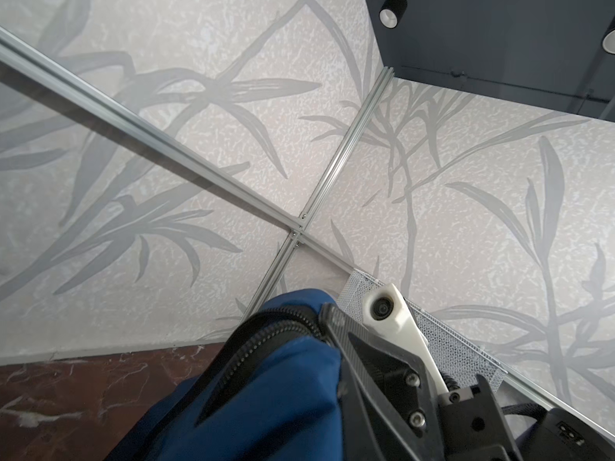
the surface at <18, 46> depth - 12.3 inches
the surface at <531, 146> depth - 23.6 inches
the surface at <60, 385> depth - 17.1 inches
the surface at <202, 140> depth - 21.0 inches
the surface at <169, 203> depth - 21.2 inches
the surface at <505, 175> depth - 24.2 inches
